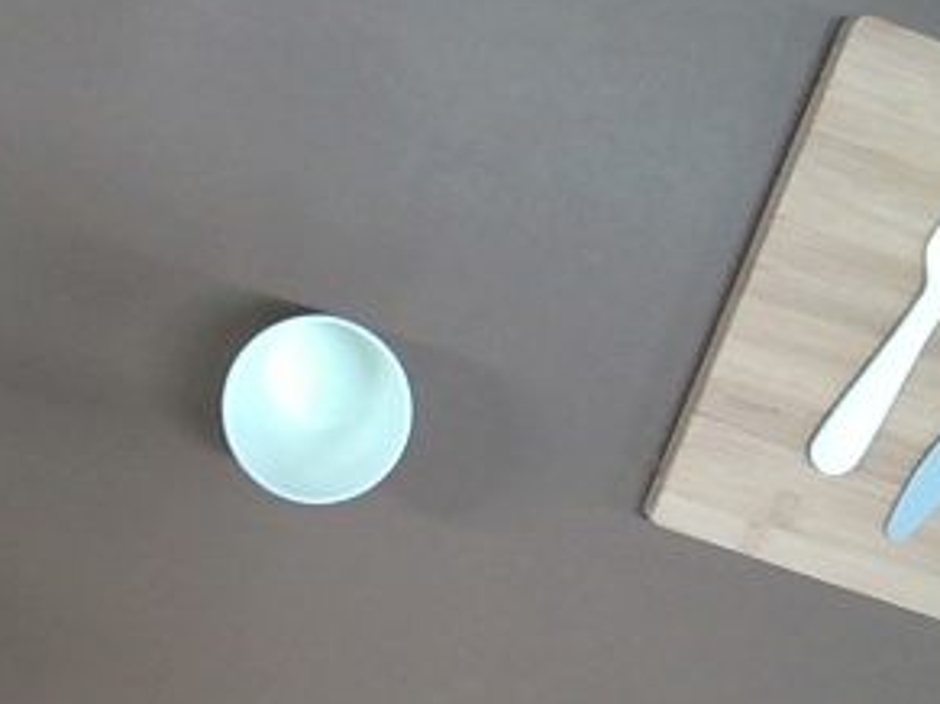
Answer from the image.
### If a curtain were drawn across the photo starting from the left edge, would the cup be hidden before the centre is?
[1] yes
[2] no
[1] yes

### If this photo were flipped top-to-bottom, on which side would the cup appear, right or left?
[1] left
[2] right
[1] left

